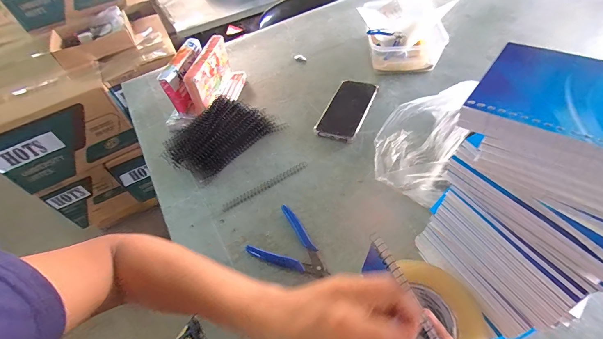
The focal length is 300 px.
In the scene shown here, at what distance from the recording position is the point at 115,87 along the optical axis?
3.850ft

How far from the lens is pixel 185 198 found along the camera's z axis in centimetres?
52.4

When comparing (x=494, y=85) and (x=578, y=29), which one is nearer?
(x=494, y=85)

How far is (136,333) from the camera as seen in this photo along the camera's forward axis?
47.50 inches

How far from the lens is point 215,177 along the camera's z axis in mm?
545

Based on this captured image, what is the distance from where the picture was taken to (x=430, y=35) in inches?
25.91

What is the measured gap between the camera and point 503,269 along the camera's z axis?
288 mm

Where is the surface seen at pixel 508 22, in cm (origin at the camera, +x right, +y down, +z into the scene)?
(57.4, -40.9, 83.6)

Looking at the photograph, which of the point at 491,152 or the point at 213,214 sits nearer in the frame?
the point at 491,152

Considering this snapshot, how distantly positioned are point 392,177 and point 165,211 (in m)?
0.381

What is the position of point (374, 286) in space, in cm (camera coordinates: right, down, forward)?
(5.3, 8.5, 21.9)

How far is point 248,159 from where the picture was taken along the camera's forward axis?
1.822ft

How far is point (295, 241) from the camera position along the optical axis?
1.445 feet

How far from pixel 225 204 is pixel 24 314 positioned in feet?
0.954

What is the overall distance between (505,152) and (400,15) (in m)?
0.710

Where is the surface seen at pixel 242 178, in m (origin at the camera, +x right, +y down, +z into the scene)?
(-0.103, 0.016, 0.524)

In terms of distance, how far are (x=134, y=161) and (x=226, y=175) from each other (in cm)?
105.4

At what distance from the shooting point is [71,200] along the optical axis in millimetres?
1368

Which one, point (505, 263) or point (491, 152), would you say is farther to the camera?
point (505, 263)

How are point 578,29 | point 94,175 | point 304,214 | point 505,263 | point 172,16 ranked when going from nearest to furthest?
point 505,263, point 304,214, point 578,29, point 94,175, point 172,16

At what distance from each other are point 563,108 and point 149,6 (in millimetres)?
1990

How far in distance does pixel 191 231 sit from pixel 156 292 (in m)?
0.198

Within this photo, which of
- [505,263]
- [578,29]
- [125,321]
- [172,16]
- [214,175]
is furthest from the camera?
[172,16]
